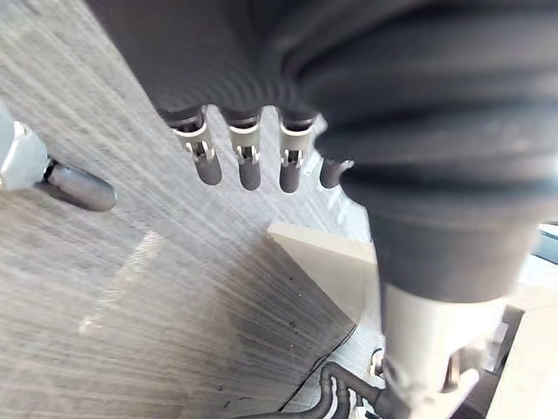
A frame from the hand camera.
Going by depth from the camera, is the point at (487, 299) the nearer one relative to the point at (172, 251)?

yes

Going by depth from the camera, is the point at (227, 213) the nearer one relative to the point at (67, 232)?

no

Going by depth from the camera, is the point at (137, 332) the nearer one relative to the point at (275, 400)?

yes

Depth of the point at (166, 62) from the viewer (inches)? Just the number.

2.9

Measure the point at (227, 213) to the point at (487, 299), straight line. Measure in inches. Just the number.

29.9

